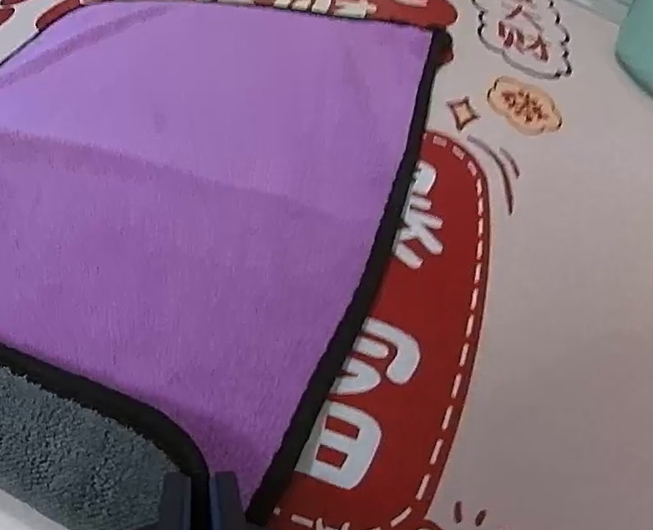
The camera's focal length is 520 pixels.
Measured from the camera, is the surface at [20, 399] farther than the surface at [386, 172]? Write 1 for yes and 0 for no.
0
how far away is the surface at [214, 507] from the camera in this shot
Approximately 3.8in.
What's the range from the camera to the surface at [425, 223]?
Approximately 8.9in.
Would you say the surface at [564, 81] is behind the surface at [113, 205], depth-wise, from the camera's view? Write 1 for yes and 0 for no.
1
